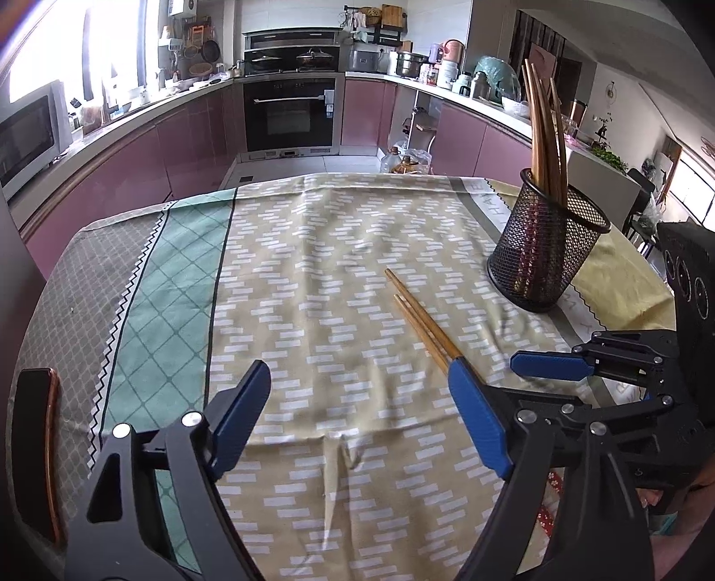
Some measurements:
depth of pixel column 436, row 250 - 247 millimetres
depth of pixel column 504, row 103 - 843 millimetres
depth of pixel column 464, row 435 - 135 millimetres
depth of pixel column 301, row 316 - 183 millimetres
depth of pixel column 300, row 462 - 119 millimetres
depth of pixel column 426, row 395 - 153 millimetres
